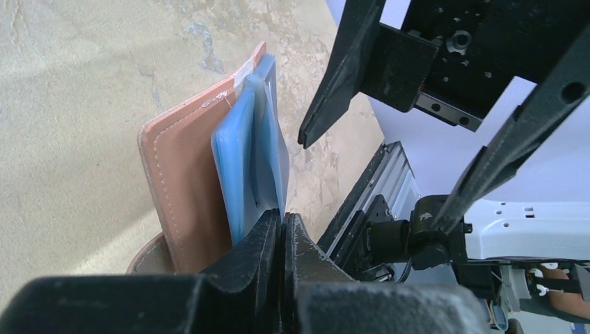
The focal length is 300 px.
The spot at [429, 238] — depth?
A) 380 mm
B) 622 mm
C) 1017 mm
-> A) 380 mm
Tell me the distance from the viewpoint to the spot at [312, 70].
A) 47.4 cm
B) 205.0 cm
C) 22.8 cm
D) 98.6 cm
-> A) 47.4 cm
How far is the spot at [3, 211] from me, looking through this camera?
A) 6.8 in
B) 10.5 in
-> A) 6.8 in
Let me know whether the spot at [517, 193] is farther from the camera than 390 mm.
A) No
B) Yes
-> B) Yes
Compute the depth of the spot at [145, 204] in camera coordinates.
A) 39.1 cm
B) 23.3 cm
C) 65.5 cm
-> B) 23.3 cm
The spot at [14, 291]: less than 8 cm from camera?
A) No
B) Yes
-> A) No
